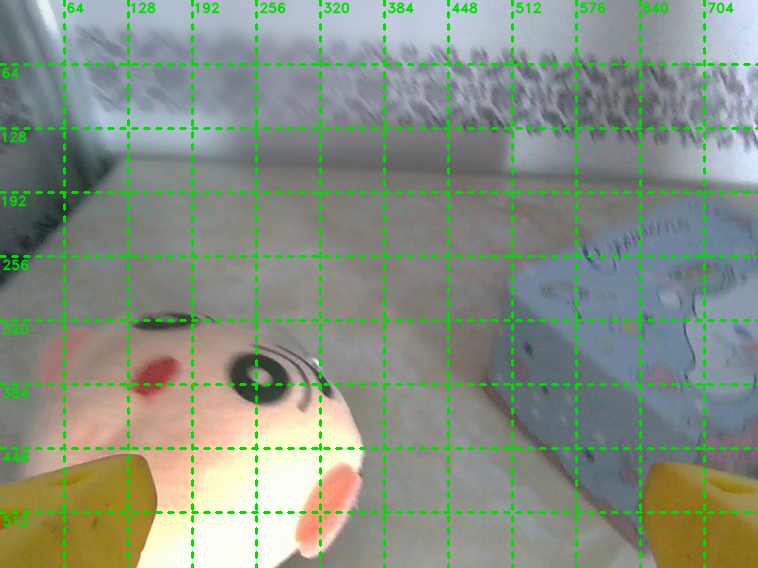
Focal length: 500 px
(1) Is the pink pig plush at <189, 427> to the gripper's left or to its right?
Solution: Left.
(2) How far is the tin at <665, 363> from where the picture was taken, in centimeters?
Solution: ~19.6 centimeters.
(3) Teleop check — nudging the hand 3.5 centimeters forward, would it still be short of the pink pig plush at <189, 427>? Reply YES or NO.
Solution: YES.
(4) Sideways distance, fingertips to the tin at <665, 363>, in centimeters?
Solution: 10.7 centimeters right.
